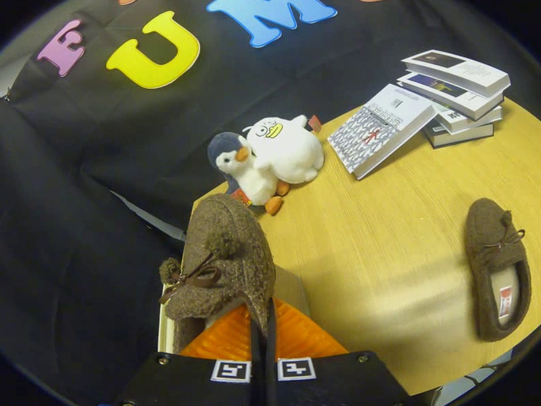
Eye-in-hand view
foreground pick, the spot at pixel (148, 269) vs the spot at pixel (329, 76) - the spot at pixel (329, 76)
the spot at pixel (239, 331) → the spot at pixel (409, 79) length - 64 cm
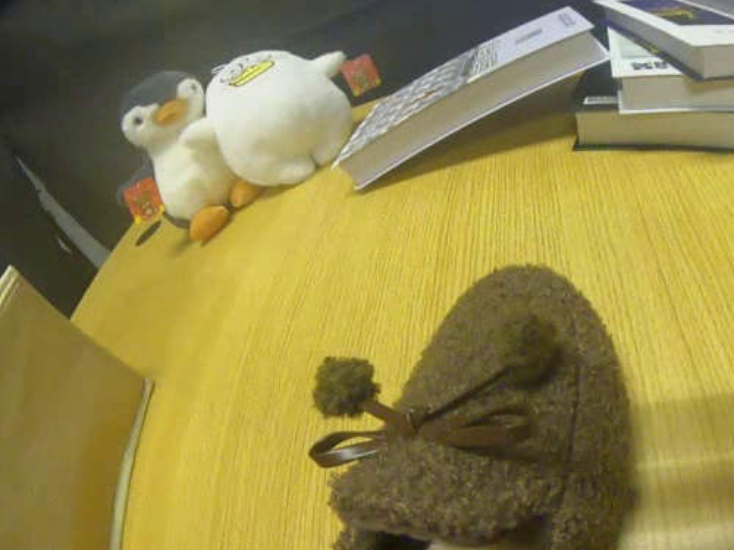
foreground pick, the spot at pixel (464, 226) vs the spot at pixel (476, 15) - the spot at pixel (464, 226)
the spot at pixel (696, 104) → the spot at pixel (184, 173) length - 50 cm
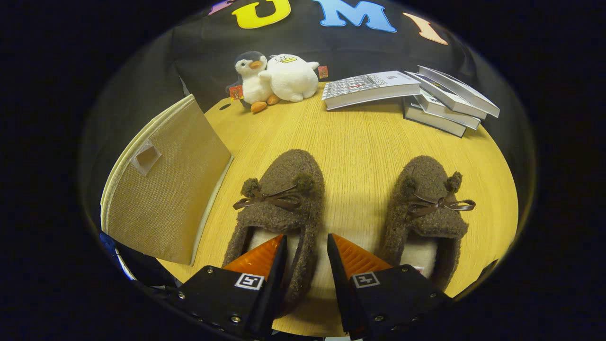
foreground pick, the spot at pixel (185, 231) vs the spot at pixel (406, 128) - the spot at pixel (185, 231)
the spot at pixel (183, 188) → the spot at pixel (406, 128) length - 43 cm
